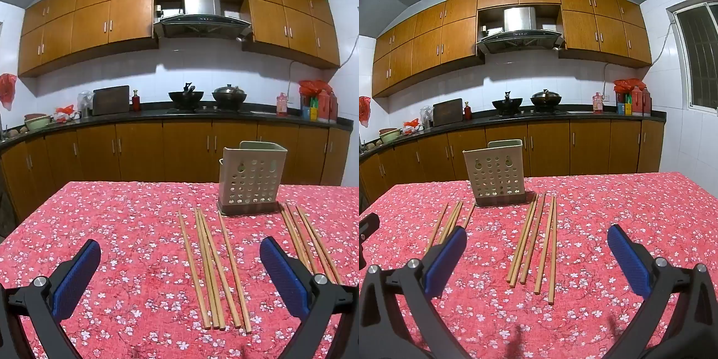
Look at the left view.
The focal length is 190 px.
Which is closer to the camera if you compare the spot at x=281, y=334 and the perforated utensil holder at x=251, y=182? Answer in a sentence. The spot at x=281, y=334 is nearer the lens.
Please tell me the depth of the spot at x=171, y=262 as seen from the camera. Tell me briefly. About 0.27 m from the camera.
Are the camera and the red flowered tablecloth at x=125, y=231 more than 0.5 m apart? no
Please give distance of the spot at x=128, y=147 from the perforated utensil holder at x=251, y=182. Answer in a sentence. They're about 1.28 m apart.
